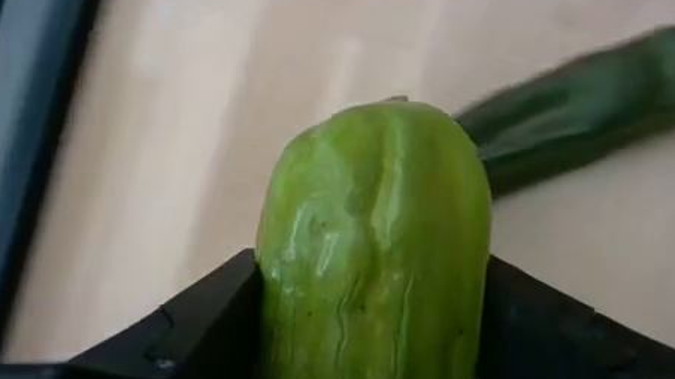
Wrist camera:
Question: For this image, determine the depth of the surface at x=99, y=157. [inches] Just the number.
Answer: 10.6

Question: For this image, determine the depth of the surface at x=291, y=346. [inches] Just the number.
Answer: 3.4

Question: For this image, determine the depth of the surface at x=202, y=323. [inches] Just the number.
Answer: 2.7

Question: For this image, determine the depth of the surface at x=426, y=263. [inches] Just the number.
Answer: 3.3

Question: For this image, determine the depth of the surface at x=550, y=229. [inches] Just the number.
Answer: 7.9

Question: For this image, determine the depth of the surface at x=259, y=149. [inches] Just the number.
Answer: 9.4

